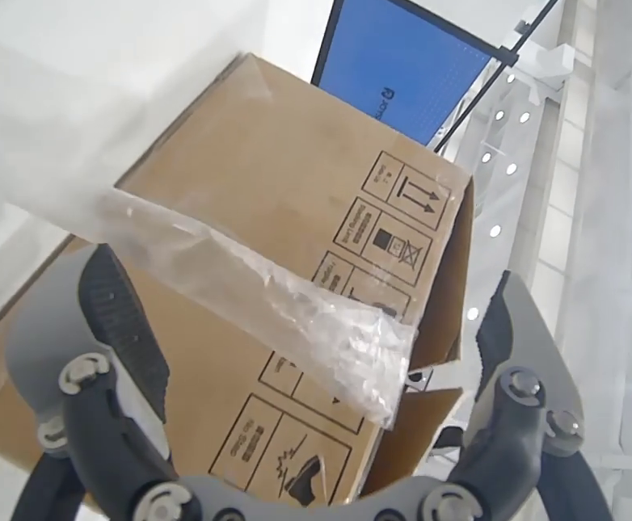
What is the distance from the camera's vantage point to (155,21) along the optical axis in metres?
0.153

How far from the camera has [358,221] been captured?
8.09 inches

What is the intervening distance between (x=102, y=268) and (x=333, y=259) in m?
0.113

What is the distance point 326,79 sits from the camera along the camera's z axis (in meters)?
2.740

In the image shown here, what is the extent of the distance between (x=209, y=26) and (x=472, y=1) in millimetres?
2338

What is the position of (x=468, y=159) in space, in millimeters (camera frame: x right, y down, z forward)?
(2641, -1752, 6677)

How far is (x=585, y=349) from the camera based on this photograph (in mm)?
5012

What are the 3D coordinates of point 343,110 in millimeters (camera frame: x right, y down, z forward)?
(17, -94, 238)

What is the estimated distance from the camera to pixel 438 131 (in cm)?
268.9

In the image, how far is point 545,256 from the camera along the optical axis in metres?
5.575

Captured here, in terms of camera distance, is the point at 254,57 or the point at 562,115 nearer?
the point at 254,57

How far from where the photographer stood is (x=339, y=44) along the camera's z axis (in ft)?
8.151

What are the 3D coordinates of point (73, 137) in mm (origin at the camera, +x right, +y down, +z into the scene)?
(-94, -48, 144)

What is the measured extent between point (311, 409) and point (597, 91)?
7.930 metres

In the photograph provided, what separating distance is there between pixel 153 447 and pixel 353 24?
272.5cm

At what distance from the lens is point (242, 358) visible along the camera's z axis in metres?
0.164

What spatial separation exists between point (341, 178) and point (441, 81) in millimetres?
2547

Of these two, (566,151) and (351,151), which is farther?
(566,151)

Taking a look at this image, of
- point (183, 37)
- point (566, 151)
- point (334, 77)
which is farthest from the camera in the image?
point (566, 151)

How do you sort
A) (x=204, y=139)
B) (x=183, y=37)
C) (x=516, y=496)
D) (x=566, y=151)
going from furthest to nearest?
(x=566, y=151) > (x=204, y=139) > (x=183, y=37) > (x=516, y=496)

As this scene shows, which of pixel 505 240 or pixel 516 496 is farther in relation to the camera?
pixel 505 240

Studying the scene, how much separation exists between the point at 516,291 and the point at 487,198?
707.7 centimetres

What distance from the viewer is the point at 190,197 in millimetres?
189
